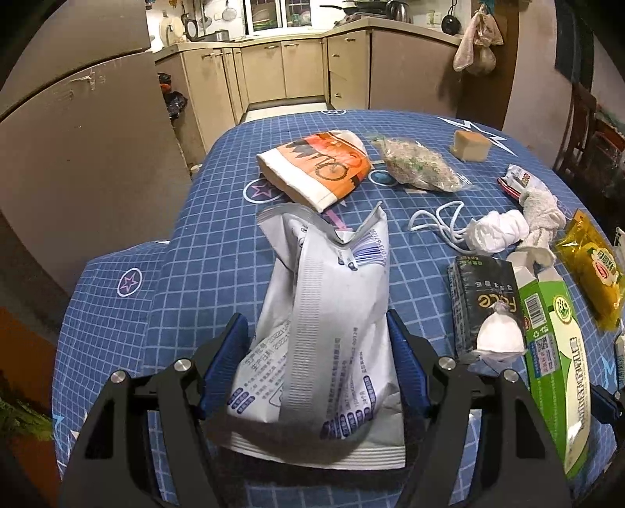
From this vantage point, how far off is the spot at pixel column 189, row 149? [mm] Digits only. 985
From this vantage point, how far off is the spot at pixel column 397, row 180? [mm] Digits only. 192
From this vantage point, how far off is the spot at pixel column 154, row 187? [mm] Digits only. 523
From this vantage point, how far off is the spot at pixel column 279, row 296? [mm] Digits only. 126
